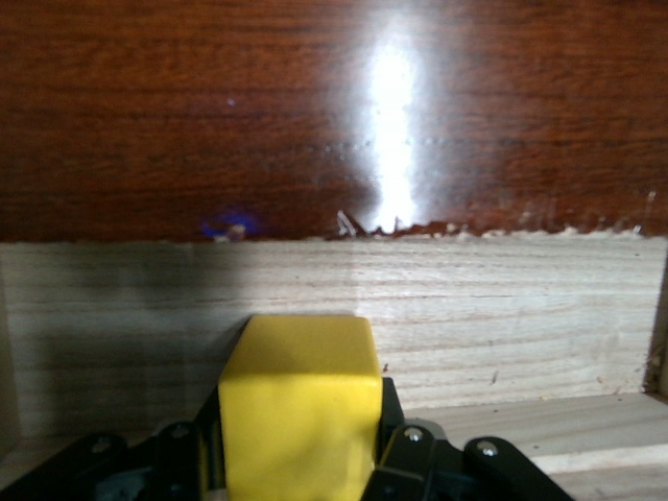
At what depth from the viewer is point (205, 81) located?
7.3 cm

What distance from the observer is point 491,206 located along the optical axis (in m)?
0.084

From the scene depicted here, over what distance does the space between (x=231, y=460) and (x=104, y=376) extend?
7.4cm

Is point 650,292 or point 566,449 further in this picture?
point 650,292

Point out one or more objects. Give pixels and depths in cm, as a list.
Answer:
- block (300,408): 12.1 cm

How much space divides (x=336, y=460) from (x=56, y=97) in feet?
0.386

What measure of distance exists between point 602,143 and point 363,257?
10.2cm

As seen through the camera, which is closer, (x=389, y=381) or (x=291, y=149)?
(x=291, y=149)

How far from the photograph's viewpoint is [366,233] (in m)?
0.082

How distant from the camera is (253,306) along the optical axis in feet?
0.554

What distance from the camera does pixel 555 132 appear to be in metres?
0.085

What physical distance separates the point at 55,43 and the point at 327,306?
12.9cm

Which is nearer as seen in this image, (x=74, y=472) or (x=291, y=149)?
(x=291, y=149)

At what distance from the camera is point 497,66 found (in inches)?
3.20

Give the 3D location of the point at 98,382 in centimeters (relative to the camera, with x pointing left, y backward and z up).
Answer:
(9.6, -16.2, -5.3)

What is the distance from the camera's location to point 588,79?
85mm

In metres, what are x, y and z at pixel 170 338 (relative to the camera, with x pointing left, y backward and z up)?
(0.068, -0.164, -0.035)

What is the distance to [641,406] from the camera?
0.198 metres
